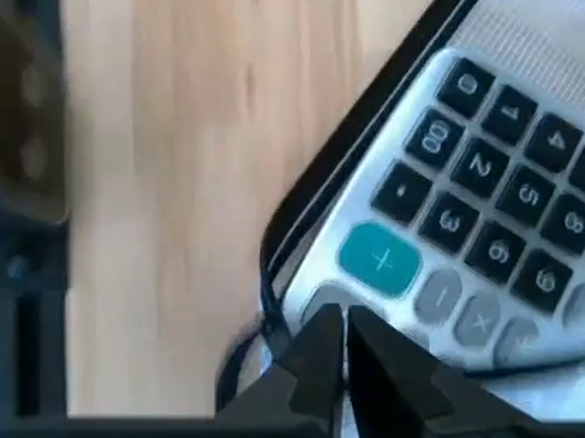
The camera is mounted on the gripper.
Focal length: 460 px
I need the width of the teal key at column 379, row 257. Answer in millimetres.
about 23 mm
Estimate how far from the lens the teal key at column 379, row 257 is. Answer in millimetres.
about 133 mm
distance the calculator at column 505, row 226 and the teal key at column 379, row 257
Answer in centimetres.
about 4.0 cm
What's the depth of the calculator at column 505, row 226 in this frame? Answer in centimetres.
about 13.7 cm
